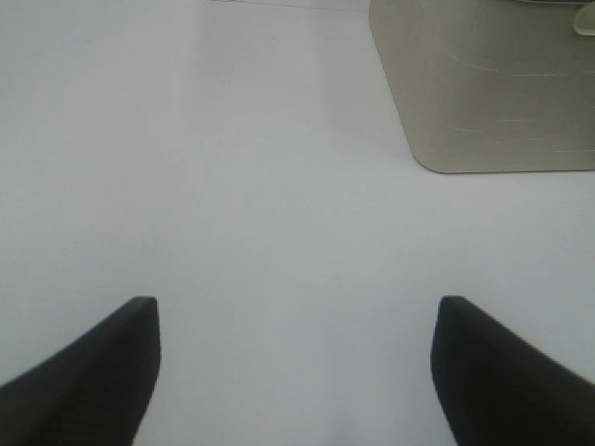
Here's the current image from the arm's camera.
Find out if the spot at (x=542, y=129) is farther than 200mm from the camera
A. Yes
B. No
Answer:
A
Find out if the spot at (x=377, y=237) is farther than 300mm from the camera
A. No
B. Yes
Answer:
B
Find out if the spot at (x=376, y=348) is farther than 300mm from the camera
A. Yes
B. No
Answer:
A
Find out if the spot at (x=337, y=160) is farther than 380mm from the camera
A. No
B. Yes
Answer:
B
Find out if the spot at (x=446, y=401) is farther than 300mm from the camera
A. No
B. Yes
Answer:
A
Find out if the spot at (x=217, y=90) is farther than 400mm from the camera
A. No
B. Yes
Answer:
B
